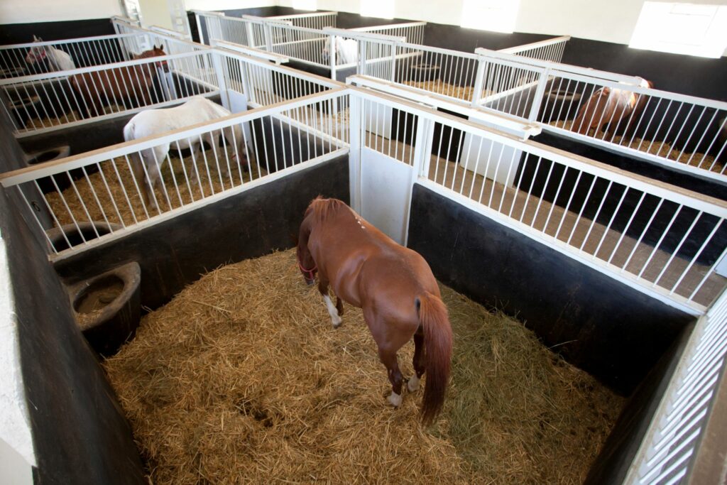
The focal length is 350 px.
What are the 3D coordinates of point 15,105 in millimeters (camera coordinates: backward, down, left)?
(-4477, -1731, 4390)

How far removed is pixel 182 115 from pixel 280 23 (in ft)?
10.7

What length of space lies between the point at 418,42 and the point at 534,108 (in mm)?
4699

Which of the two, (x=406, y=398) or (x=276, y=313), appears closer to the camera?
(x=406, y=398)

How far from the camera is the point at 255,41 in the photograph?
742 centimetres

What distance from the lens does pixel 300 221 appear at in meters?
3.07

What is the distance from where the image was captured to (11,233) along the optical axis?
1.24 metres

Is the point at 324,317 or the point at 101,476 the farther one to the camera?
the point at 324,317

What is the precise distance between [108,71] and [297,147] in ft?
11.6

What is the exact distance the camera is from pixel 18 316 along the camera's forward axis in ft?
2.85

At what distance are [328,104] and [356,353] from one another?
1838 mm

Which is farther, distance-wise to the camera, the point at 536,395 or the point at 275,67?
the point at 275,67

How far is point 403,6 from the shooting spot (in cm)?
721

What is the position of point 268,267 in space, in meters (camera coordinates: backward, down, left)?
(-2.80, 0.20, 0.75)

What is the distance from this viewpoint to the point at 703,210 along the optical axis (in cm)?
149

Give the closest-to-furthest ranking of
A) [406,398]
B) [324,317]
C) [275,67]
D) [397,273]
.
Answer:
1. [397,273]
2. [406,398]
3. [324,317]
4. [275,67]

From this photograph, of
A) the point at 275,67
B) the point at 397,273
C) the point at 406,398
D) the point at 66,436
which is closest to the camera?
the point at 66,436

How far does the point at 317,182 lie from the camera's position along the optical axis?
296cm

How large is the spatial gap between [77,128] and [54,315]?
3532 mm

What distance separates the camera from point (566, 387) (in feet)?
6.86

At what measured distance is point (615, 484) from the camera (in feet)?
3.87

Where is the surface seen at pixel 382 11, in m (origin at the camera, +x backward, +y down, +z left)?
(-7.72, -5.04, -0.41)

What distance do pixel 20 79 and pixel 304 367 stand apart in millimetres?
3946
